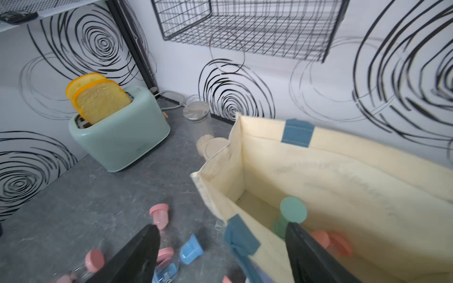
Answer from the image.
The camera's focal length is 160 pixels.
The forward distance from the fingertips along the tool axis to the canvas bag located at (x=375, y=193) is 0.101 meters.
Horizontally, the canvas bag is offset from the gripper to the right.
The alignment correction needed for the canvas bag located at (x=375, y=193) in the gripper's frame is 0.206 meters right and 0.068 meters down.
